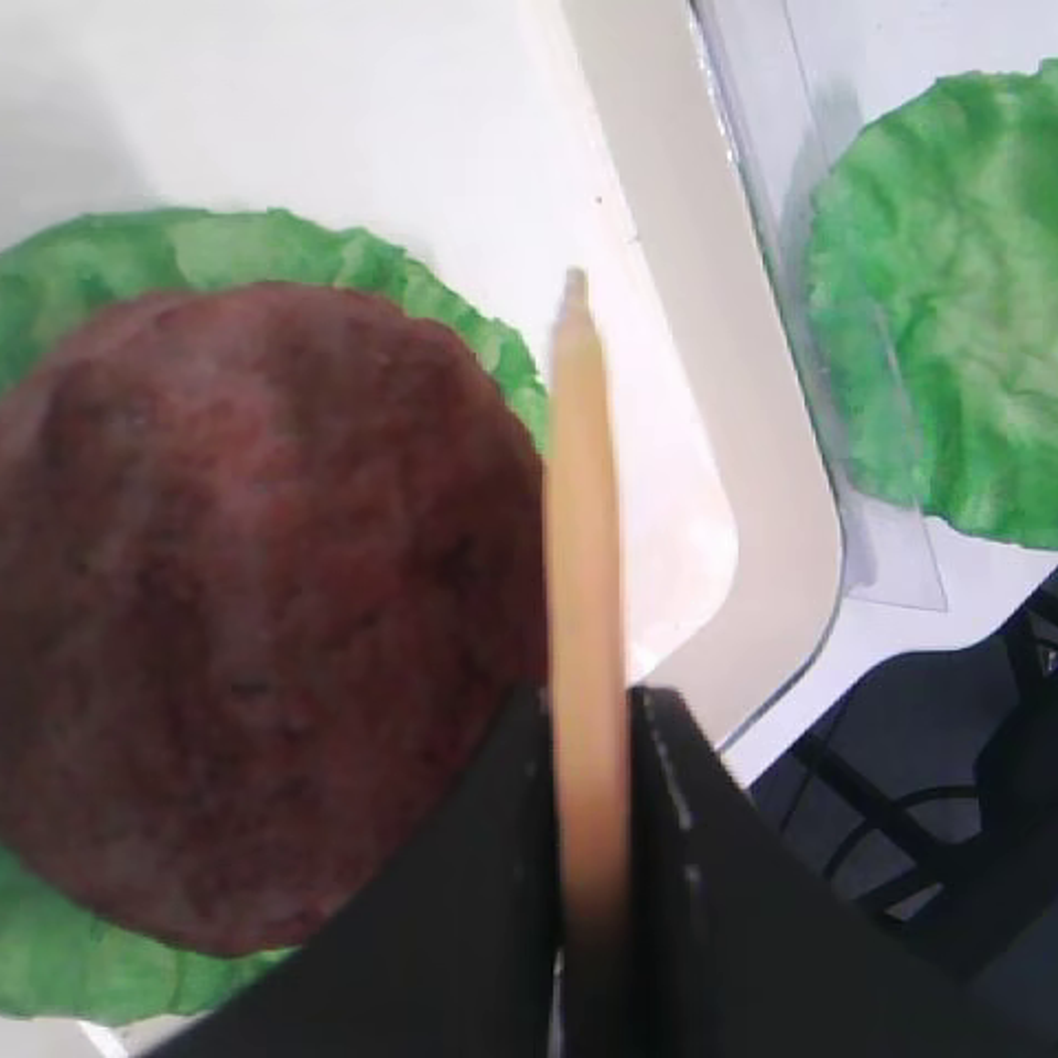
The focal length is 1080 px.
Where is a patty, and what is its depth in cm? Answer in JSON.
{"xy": [212, 640], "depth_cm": 13.6}
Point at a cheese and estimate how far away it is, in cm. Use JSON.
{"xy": [585, 598], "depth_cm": 8.9}
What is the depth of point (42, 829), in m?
0.128
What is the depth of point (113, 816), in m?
0.131
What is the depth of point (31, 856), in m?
0.130
